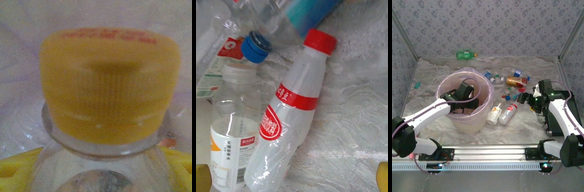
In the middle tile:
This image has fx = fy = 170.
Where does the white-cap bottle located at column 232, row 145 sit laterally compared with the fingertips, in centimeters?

left 7.7

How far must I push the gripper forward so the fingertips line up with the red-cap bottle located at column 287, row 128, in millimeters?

84

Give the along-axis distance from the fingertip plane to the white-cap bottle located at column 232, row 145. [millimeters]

108

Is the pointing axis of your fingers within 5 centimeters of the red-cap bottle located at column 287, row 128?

Yes.

